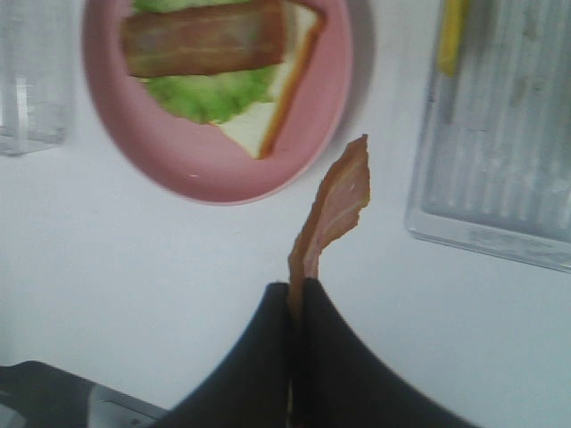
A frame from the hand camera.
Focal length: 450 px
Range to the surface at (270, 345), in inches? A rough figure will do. Maybe 3 inches.
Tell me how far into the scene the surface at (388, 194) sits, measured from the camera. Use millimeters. Close to 317 millimeters.
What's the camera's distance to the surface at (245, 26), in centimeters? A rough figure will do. The surface at (245, 26) sits about 29 centimeters away.
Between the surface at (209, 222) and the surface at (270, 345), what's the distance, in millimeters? ~286 millimeters
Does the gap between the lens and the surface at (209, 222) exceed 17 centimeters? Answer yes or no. yes
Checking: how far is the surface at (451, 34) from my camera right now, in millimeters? Estimated at 254 millimeters.
